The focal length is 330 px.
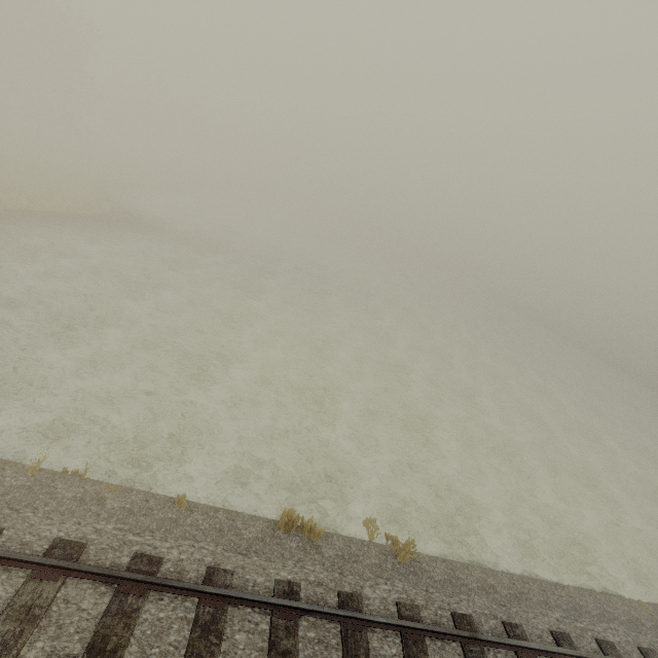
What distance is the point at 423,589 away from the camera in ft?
26.1

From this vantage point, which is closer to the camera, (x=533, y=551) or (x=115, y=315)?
(x=533, y=551)

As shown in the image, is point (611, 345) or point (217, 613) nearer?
point (217, 613)

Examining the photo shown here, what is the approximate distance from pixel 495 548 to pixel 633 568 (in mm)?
7012

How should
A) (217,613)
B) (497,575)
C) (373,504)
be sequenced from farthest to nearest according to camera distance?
(373,504) > (497,575) > (217,613)

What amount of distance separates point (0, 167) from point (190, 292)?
64.7 ft

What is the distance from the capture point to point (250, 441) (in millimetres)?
11633

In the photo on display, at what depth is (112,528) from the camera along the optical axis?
6660 millimetres

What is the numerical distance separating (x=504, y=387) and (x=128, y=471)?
2583cm

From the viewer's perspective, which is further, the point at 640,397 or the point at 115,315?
the point at 640,397

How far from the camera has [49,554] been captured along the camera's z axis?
5832mm

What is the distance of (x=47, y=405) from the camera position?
9.80 m

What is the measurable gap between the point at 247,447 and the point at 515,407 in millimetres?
20139

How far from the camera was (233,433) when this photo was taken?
38.3 feet

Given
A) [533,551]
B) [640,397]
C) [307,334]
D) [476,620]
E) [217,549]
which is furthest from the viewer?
[640,397]

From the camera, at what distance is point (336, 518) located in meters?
10.2
